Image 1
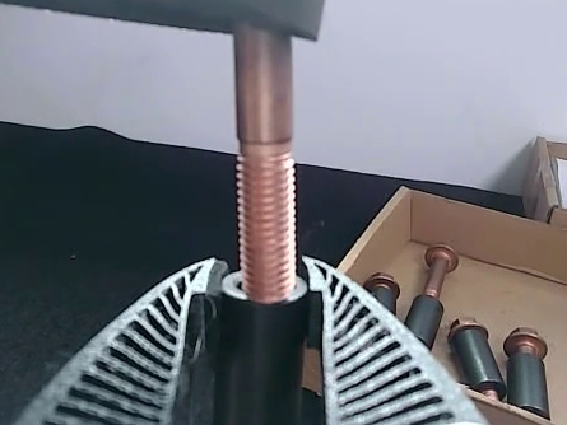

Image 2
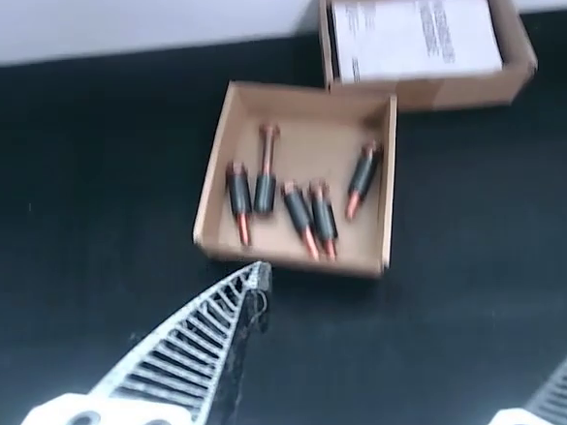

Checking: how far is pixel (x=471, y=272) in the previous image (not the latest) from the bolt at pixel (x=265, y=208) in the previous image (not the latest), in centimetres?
My estimate is 30.1 centimeters.
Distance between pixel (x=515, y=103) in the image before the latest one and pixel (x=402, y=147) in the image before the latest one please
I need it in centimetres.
Looks like 9.4 centimeters.
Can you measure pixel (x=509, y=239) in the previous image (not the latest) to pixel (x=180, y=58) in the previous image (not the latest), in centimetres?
~31.4 centimeters
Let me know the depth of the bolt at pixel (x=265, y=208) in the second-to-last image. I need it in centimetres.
Roughly 10.9 centimeters from the viewpoint.
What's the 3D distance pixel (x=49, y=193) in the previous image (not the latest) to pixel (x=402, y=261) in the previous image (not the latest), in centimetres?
They're about 30.0 centimeters apart.
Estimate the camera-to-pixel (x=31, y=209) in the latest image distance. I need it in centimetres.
The camera is 44.6 centimeters from pixel (x=31, y=209) in the latest image.
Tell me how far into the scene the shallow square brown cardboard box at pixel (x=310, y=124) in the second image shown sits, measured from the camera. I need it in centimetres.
It's roughly 44.5 centimeters from the lens.
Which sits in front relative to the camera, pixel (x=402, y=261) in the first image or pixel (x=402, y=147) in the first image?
Pixel (x=402, y=261) in the first image is closer.
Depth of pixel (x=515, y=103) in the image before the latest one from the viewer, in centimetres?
Estimated at 43.4 centimeters.
